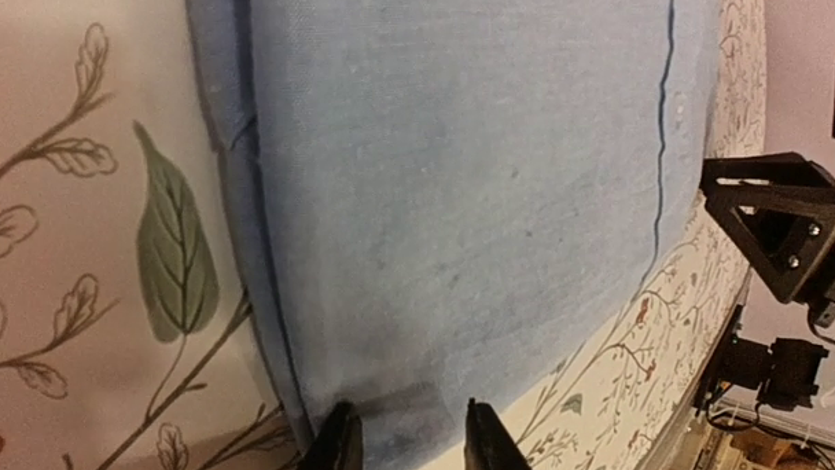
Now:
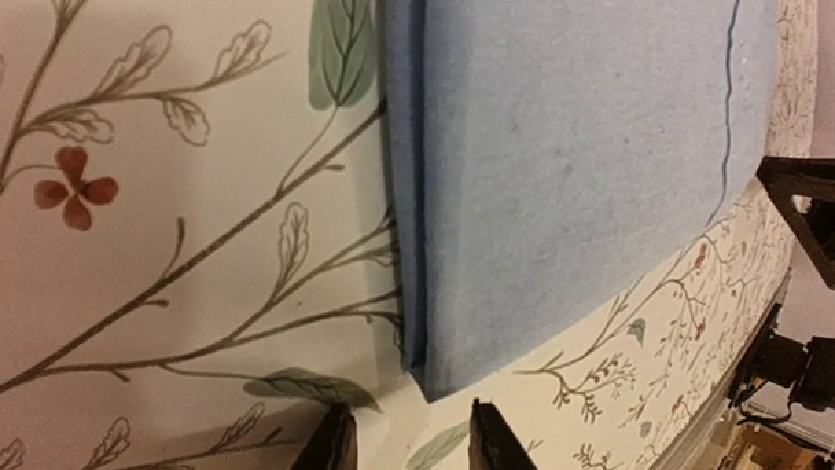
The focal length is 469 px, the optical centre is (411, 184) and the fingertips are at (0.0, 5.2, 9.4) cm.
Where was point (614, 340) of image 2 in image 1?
[546, 423]
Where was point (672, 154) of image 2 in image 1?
[590, 235]
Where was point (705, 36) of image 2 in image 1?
[631, 97]
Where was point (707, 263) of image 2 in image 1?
[651, 312]
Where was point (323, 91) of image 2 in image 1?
[167, 325]
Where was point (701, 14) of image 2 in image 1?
[626, 75]
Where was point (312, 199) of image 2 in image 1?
[181, 417]
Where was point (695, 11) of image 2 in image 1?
[618, 75]
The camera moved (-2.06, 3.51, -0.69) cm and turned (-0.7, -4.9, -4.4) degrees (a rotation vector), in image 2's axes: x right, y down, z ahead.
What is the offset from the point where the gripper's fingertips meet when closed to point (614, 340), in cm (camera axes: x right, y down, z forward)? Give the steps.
Same point in image 1: (546, 423)
Lens distortion: too large to triangulate
Estimated depth ≈ 16.7 cm
Right of the camera ≈ 8.0 cm
Down from the camera ≈ 6.1 cm
Offset = (right, down, depth) − fingertips = (8.0, 6.1, 16.7) − (0.0, 5.2, 9.4) = (8.0, 0.9, 7.3) cm
Would closing now pinch that exact spot? no
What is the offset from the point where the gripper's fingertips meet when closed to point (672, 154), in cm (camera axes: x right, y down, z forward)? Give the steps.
Same point in image 1: (590, 235)
Lens distortion: too large to triangulate
Estimated depth ≈ 15.2 cm
Right of the camera ≈ 9.4 cm
Down from the camera ≈ -1.1 cm
Offset = (right, down, depth) − fingertips = (9.4, -1.1, 15.2) − (0.0, 5.2, 9.4) = (9.4, -6.3, 5.8) cm
Would closing now pinch that exact spot? no
